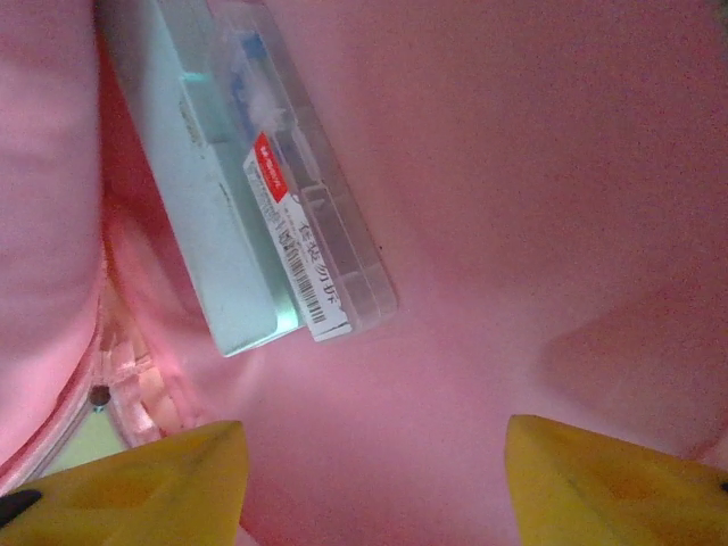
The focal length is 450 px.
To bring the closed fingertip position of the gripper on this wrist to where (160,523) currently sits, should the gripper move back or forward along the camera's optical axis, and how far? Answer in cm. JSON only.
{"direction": "back", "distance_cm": 3.4}

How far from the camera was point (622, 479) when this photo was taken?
7.0 centimetres

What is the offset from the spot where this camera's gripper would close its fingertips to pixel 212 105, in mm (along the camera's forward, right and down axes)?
(83, -62, -102)

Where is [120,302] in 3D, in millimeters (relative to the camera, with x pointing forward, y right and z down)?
(274, -149, 15)

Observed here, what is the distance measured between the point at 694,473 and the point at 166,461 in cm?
8.1

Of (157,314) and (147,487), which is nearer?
(147,487)

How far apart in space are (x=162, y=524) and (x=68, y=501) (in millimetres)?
16

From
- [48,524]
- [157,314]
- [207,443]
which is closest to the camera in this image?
[48,524]

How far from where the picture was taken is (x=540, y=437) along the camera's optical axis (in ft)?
0.257

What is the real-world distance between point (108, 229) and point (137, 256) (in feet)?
0.095

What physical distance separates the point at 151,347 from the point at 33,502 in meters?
0.211

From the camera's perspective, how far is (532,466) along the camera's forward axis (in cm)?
7.9

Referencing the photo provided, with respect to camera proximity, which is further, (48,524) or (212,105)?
(212,105)

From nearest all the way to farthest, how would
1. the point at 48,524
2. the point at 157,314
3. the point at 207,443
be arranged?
the point at 48,524
the point at 207,443
the point at 157,314

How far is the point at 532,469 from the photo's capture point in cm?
7.9

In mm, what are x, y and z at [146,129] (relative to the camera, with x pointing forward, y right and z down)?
(213, -104, -71)

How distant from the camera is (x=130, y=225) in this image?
277mm

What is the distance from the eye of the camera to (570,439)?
0.254 ft

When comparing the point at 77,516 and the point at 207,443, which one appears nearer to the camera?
the point at 77,516

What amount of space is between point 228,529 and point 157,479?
22mm

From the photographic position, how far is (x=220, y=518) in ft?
0.261

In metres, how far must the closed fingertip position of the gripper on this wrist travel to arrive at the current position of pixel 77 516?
0.053

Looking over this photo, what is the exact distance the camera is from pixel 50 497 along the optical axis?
0.063 meters

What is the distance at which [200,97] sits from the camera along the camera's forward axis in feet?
0.579

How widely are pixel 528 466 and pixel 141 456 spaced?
67 millimetres

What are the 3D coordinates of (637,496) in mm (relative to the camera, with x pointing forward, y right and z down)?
(70, 43, 35)
